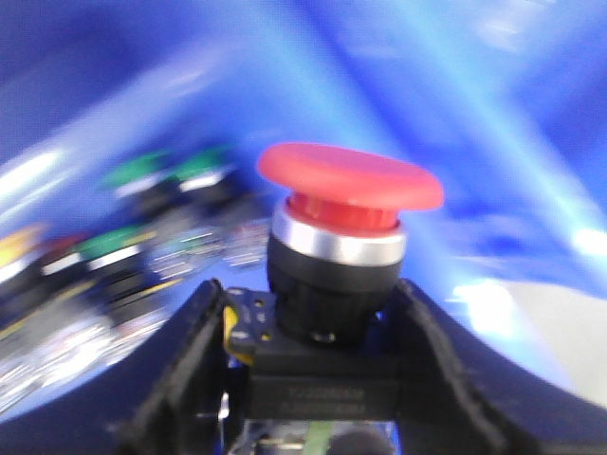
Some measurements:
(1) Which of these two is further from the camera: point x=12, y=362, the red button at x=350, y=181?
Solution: point x=12, y=362
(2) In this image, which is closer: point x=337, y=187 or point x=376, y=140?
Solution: point x=337, y=187
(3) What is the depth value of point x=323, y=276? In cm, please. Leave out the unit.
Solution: 9.1
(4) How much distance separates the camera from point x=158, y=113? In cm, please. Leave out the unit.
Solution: 30.5
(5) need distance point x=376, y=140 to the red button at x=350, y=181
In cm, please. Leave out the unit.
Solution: 9.1
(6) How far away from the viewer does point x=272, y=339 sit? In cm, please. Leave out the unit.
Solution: 9.4
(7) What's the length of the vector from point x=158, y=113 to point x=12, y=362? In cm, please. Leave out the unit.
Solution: 16.7
